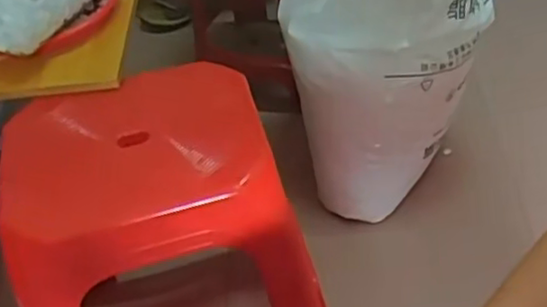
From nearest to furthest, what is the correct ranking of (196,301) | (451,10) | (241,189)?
(241,189) < (451,10) < (196,301)

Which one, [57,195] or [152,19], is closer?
[57,195]

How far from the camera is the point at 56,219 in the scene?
784mm

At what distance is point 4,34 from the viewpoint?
93.9 centimetres

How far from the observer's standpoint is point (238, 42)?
6.025ft

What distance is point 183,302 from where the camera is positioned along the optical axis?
1.248 metres

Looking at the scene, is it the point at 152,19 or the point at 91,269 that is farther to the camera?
the point at 152,19

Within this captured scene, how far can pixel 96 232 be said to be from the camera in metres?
0.786

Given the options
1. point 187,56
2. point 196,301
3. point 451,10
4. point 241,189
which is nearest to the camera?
point 241,189

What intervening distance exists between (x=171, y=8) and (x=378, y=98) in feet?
3.283

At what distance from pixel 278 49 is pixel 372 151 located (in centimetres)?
63.9

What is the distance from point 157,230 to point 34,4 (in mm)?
395

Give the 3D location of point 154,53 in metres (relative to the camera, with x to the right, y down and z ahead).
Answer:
(-0.328, -0.288, 1.944)

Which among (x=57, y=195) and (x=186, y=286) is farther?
(x=186, y=286)

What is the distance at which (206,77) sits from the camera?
3.088 feet

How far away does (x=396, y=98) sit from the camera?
1.165 metres

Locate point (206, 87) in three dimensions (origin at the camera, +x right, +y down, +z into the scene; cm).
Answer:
(-8.8, -9.2, 93.6)

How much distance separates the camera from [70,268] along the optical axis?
2.671 feet

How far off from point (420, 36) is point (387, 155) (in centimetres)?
26.7

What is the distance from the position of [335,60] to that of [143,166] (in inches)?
16.99

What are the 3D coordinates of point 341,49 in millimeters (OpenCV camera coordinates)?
(118, -178, 1107)

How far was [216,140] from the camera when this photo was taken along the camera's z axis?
90.1 cm

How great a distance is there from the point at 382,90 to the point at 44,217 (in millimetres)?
600
